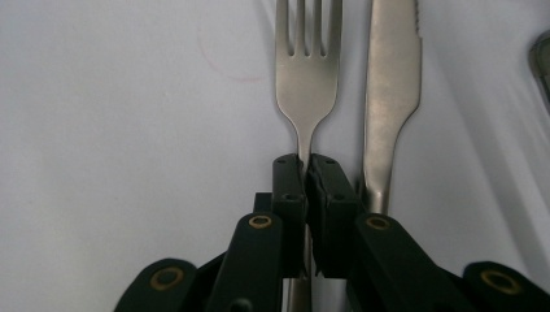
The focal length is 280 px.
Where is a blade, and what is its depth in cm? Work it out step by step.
Location: (394, 73)
Opposite edges: (365, 105), (416, 107)
Apparent span = √((416 − 365)² + (107 − 105)²) = 51 px
Real span ≈ 1.9 cm
Depth = focal length × real span / apparent span = 280 × 1.9 / 51 = 10.4 cm
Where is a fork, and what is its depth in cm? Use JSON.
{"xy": [306, 70], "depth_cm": 8.9}
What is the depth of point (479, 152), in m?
0.10
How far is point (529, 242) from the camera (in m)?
0.10
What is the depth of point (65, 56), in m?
0.11
